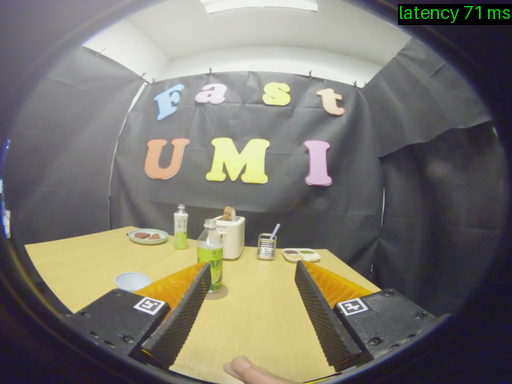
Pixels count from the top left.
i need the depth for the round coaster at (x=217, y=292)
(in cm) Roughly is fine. 36 cm
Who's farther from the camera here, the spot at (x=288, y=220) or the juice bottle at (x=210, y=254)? the spot at (x=288, y=220)
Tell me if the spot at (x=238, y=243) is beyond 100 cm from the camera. no
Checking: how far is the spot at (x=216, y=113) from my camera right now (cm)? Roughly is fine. 99 cm
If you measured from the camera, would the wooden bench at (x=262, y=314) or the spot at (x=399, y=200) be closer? the wooden bench at (x=262, y=314)
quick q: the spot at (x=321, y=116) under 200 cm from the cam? yes
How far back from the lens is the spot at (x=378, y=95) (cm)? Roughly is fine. 75 cm
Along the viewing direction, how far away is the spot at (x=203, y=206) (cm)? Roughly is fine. 92 cm
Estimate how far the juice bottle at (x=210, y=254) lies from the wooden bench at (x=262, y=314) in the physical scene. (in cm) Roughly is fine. 20 cm
